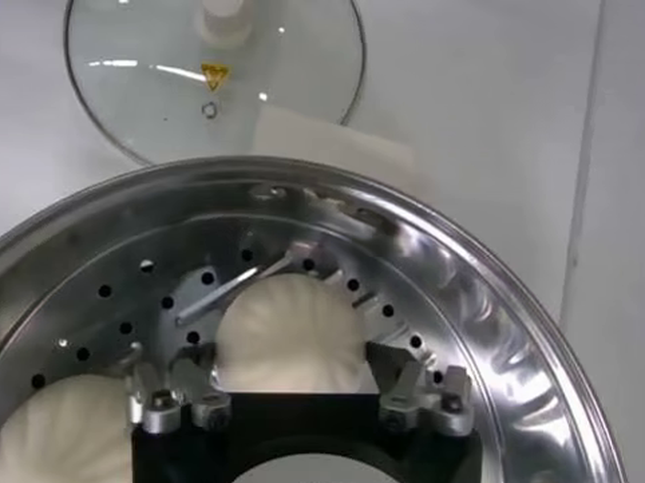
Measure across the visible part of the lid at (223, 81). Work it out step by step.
Actual span ≈ 27.1 cm
Opposite edges: (72, 81), (360, 81)
Apparent span = 360 − 72 = 288 px
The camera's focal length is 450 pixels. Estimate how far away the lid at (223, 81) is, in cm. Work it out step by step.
Depth = focal length × actual span / apparent span = 450 × 27.1 / 288 = 42.3 cm
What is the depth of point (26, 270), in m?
0.183
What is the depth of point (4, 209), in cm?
37.7
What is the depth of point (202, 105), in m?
0.410
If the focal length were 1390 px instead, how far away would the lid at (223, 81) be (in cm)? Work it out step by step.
Depth = focal length × actual span / apparent span = 1390 × 27.1 / 288 = 130.8 cm
